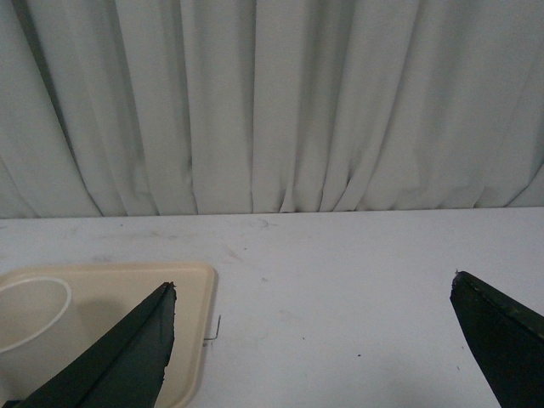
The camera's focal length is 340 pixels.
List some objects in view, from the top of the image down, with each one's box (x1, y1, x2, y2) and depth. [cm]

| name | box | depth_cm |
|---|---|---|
| gray curtain | [0, 0, 544, 218] | 49.6 |
| beige tray | [0, 263, 216, 408] | 46.0 |

